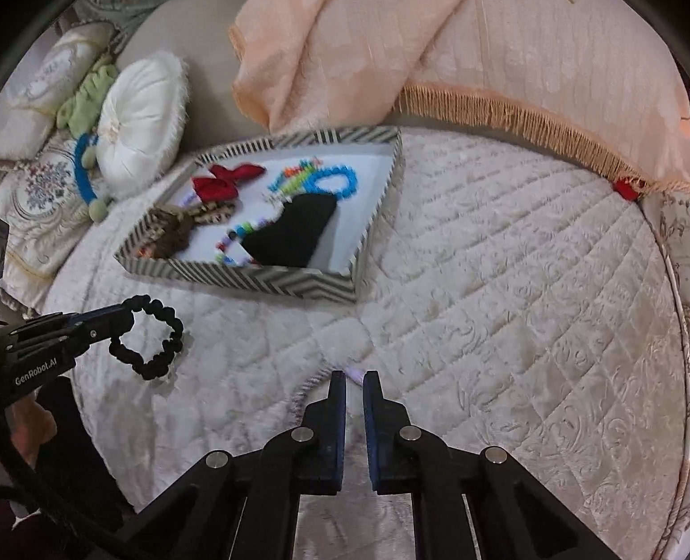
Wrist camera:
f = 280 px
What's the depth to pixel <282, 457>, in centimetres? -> 6.4
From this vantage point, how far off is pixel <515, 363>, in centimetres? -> 14.4
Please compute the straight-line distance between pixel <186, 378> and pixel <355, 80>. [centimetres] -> 42.2
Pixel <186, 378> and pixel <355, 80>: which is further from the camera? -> pixel <355, 80>
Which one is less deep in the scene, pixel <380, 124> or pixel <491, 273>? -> pixel <491, 273>
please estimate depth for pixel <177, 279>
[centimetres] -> 25.1
